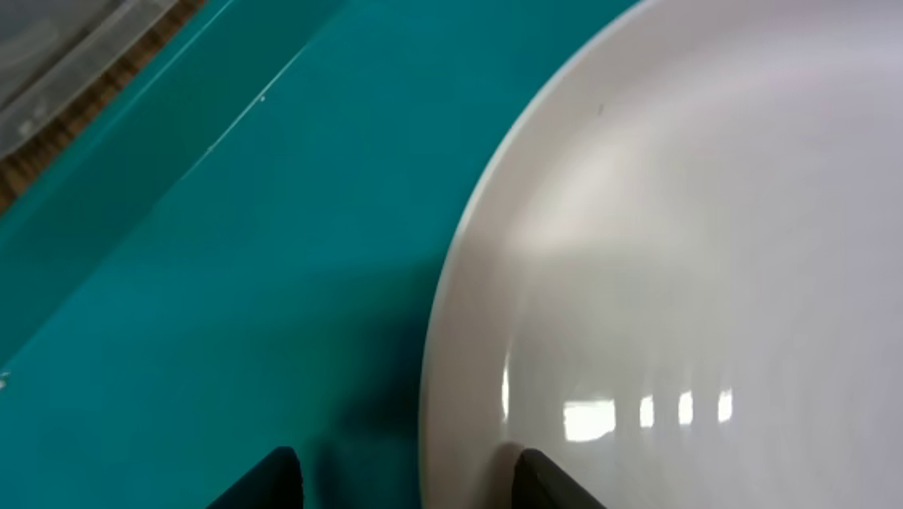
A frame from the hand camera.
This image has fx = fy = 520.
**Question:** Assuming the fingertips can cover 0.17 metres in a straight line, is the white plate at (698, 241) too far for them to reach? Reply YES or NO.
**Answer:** NO

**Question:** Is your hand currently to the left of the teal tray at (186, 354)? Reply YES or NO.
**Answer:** NO

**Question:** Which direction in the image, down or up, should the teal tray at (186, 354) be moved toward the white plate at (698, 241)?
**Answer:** up

